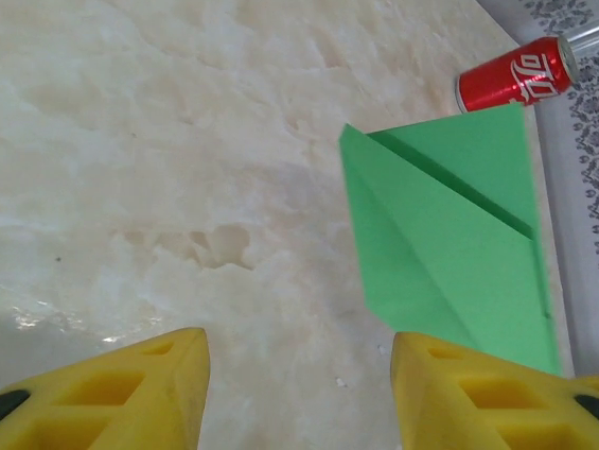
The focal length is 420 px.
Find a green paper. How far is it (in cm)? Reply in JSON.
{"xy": [442, 192], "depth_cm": 20.1}
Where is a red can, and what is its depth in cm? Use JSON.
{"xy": [535, 72], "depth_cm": 43.5}
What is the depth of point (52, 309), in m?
0.182
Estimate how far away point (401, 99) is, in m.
0.417
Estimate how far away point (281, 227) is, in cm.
27.9
